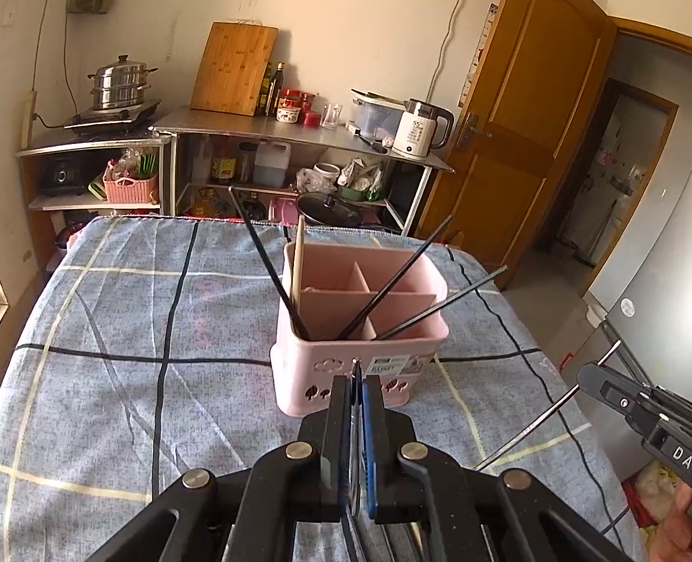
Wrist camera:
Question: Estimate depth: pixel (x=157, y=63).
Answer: ~1.116 meters

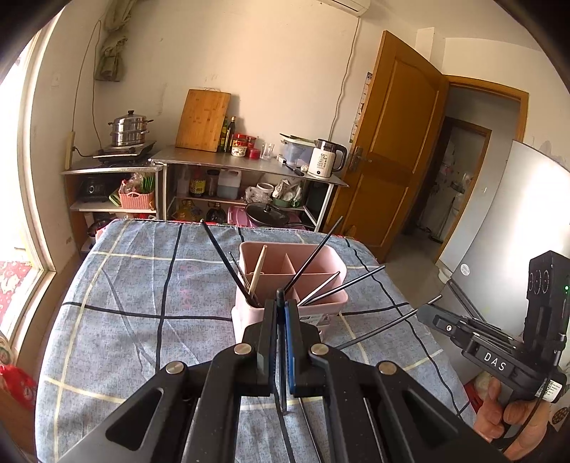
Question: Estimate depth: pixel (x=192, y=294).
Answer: ~0.366 meters

